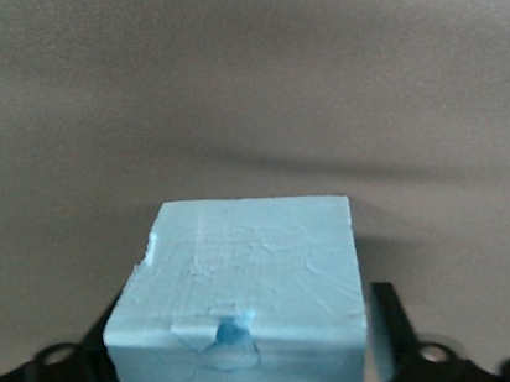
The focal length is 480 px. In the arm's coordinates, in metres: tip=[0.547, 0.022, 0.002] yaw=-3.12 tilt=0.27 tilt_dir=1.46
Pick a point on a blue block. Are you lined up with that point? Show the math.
Blue block: at (240, 329)
Where the gripper would land: (252, 285)
Error right in the picture ~ 0.003 m
Error up in the picture ~ 0.035 m (measured in the arm's xy plane; from this camera angle, the point appears below the landing spot)
Picture right, in the arm's axes = (cos(yaw), sin(yaw)) = (cos(-3.12), sin(-3.12)) = (-1.000, -0.022)
Picture up, in the arm's axes = (-sin(yaw), cos(yaw)) = (0.022, -1.000)
Move = error right * picture right + error up * picture up = 0.003 * (-1.000, -0.022) + 0.035 * (0.022, -1.000) = (-0.002, -0.035) m
Target = tip + move = (0.547, 0.022) + (-0.002, -0.035) = (0.545, -0.013) m
Distance to move = sqrt((-0.002)**2 + (-0.035)**2) = 0.035 m
Lined up (within 0.02 m)? 0.035 >= 0.02, so no
